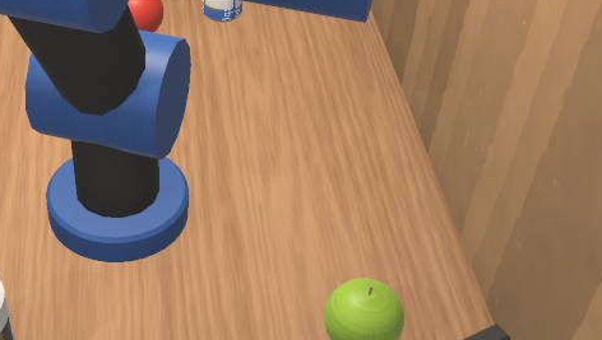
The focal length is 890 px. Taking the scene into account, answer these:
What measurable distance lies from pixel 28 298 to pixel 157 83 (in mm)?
243

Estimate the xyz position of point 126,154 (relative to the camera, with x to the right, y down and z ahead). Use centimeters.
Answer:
(-15.6, -1.4, 79.3)

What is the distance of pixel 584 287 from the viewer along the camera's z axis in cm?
67.2

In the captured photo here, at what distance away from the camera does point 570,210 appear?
27.17 inches

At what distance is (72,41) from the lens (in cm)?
61.9

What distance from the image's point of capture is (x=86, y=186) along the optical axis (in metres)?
0.823

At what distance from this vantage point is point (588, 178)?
0.663 m

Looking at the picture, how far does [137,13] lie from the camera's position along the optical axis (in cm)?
108.2

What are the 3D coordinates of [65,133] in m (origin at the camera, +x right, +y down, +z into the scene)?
(-0.205, -0.033, 0.767)

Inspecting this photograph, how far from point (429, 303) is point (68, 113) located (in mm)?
376

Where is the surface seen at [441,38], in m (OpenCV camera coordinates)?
(0.146, -0.136, 0.955)

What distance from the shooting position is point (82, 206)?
84.8 centimetres

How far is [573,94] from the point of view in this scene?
0.683m

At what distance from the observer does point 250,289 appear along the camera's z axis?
83.8 centimetres
